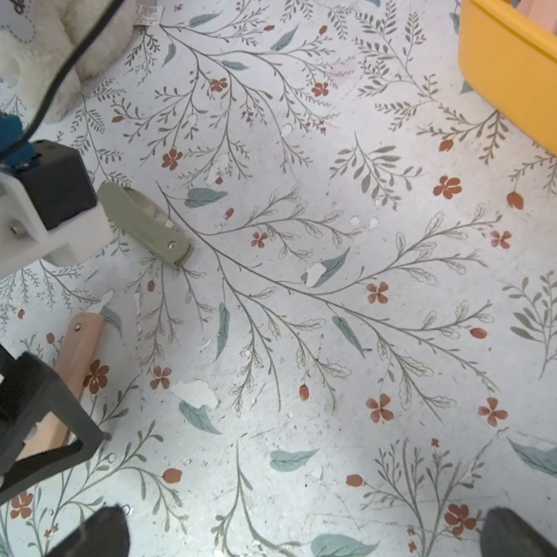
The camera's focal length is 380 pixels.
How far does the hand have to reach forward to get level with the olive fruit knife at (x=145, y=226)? Around 20.3 cm forward.
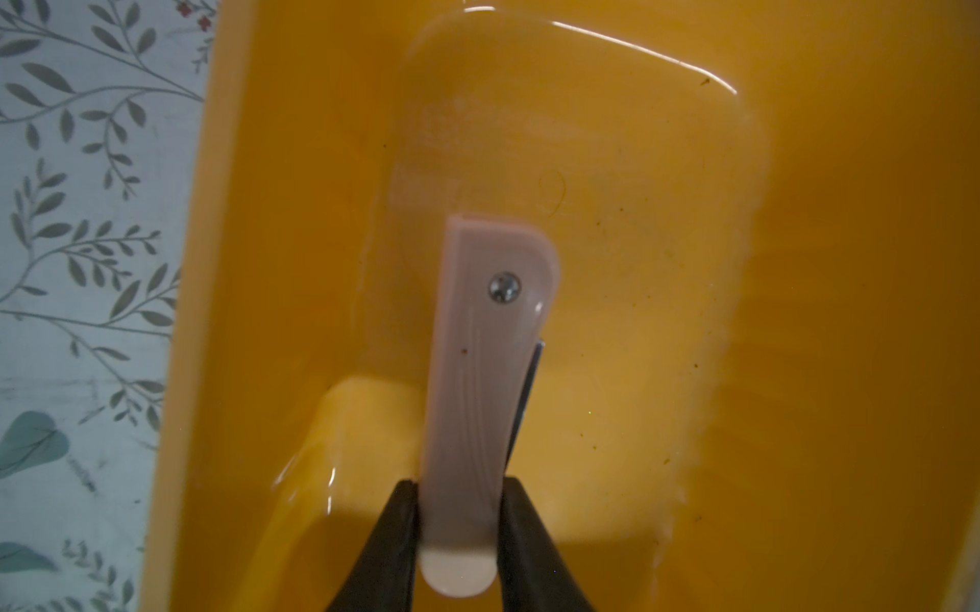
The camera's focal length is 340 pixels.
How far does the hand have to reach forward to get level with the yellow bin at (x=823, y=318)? Around 2.5 cm forward.
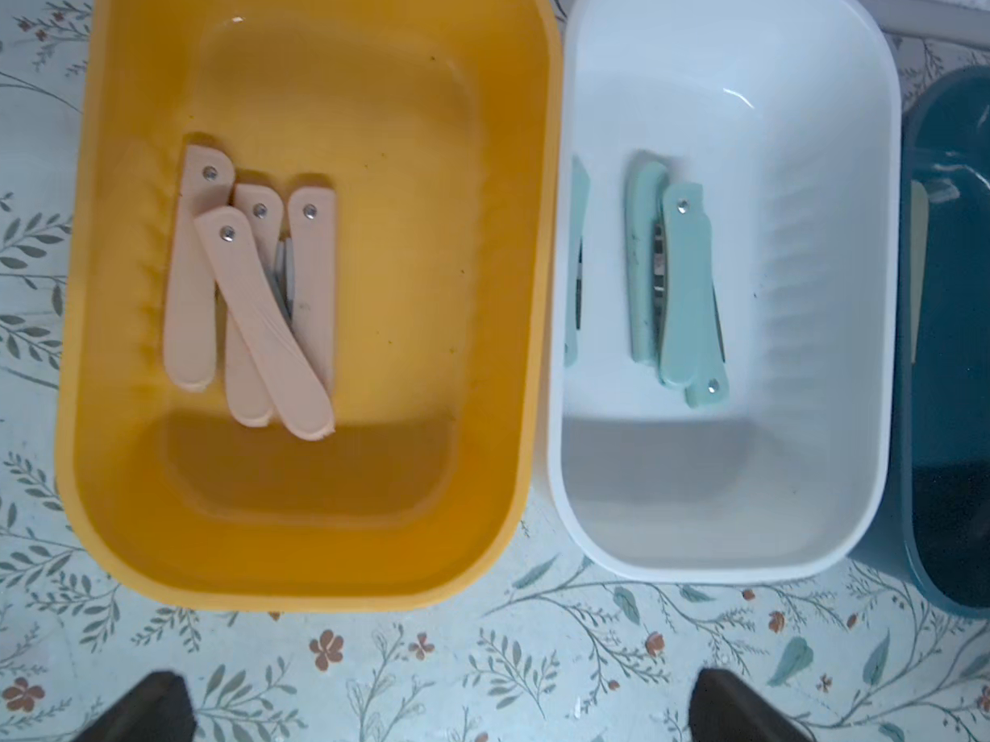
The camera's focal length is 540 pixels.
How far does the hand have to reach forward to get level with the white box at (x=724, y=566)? Around 11.6 cm forward.
